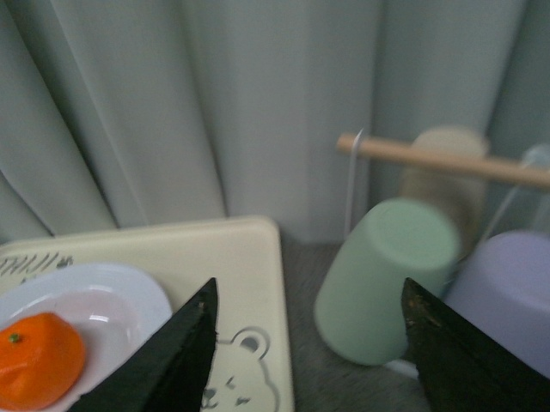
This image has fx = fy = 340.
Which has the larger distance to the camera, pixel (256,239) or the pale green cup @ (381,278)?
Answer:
pixel (256,239)
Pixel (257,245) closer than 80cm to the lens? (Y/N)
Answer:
Y
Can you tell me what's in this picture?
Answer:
An orange fruit-like item sits on a white plate on a cream mat with a cartoon animal drawing, next to pastel cups by a wooden rod, with a grey curtain behind.
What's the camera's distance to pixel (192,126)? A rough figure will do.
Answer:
33cm
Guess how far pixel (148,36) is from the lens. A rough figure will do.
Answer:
27cm
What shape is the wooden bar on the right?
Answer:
A long, thin rod
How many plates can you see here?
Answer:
There is one plate.
